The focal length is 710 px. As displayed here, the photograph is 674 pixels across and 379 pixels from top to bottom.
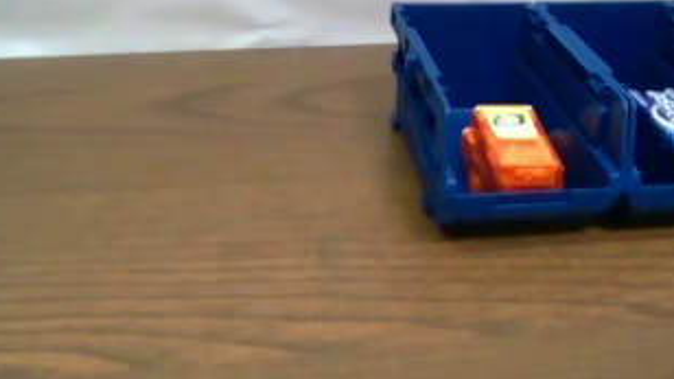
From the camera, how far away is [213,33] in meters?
0.596

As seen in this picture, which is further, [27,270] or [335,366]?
[27,270]

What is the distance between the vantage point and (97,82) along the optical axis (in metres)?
0.549

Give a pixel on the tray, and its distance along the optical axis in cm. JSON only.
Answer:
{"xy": [515, 196], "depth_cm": 37.7}

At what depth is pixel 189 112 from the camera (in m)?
0.511

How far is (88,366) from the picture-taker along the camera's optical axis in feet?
1.036

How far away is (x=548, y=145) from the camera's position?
0.398 m

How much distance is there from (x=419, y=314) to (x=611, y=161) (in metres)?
0.135

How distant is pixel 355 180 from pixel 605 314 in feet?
0.543

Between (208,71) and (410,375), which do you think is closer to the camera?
(410,375)

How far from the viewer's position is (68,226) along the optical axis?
1.309 ft

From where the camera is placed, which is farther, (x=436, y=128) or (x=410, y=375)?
(x=436, y=128)

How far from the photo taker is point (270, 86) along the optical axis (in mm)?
551

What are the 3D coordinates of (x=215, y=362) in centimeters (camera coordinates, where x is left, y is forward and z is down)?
(5.5, 32.0, 7.7)

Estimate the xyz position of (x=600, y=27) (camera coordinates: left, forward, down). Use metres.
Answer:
(-0.185, 0.497, -0.114)

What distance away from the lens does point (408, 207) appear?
0.423 m

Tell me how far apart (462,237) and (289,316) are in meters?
0.113

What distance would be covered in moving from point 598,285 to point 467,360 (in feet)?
0.299
